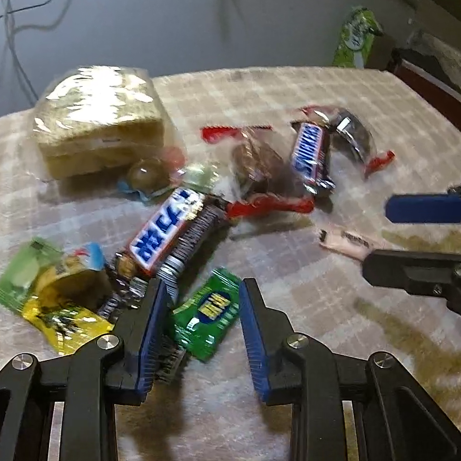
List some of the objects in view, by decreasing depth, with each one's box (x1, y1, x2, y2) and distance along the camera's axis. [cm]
- green snack packet: [333, 7, 383, 69], 66.9 cm
- red clear snack package: [301, 105, 396, 179], 21.3 cm
- green snack packet: [178, 161, 221, 193], 19.1 cm
- snickers bar: [290, 121, 334, 196], 18.6 cm
- packaged bread loaf: [33, 66, 169, 179], 15.5 cm
- red clear snack package: [201, 126, 314, 218], 15.3 cm
- snickers bar: [114, 187, 228, 302], 13.6 cm
- green snack packet: [169, 268, 240, 361], 12.3 cm
- yellow candy wrapper: [22, 292, 113, 355], 11.6 cm

